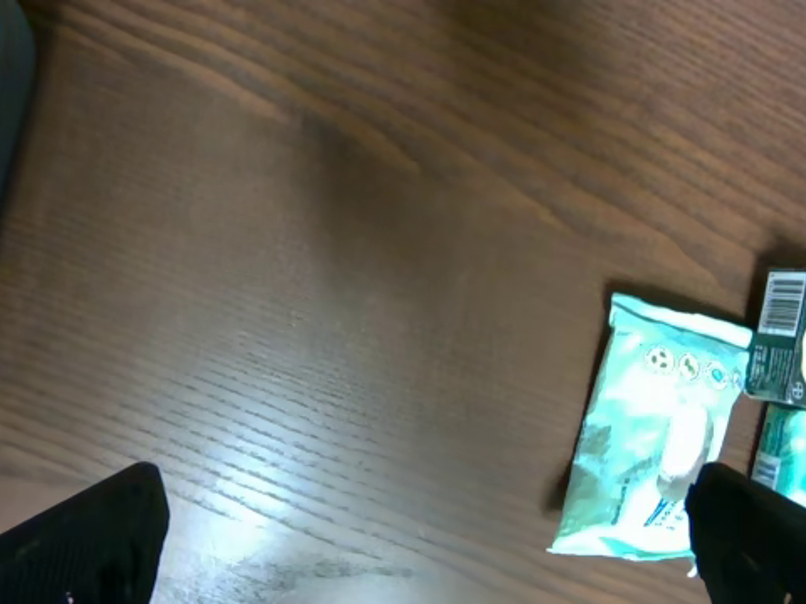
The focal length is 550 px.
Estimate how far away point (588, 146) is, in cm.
26.4
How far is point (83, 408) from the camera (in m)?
0.242
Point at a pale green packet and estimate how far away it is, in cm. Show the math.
Pixel: (674, 366)
Opposite edges: (623, 558), (684, 314)
Span in pixels = √((684 - 623)² + (558 - 314)²) = 252 px
Real span ≈ 11.7 cm
Depth = focal length × real span / span in pixels = 550 × 11.7 / 252 = 25.5 cm
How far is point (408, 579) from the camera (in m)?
0.263
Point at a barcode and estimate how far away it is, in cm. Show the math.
Pixel: (785, 287)
Opposite edges: (777, 335), (789, 272)
Span in pixels = √((789 - 777)² + (335 - 272)²) = 64 px
Real span ≈ 3.1 cm
Depth = focal length × real span / span in pixels = 550 × 3.1 / 64 = 26.6 cm
